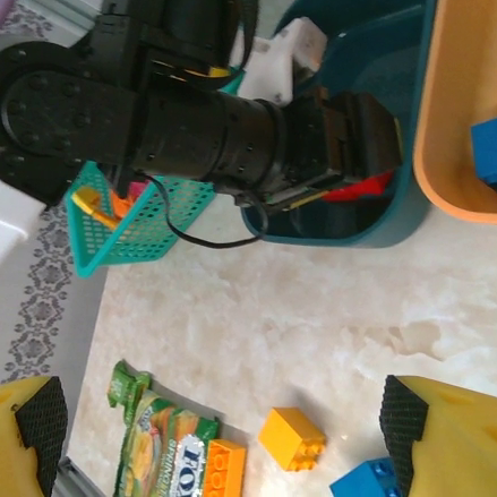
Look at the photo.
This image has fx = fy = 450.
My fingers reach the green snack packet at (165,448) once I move 2.3 in left, 13.5 in down and 10.0 in forward.
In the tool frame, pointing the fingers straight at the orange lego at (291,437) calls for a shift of 2.2 in right and 9.0 in down.
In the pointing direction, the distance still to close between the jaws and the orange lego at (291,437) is 6.9 in.
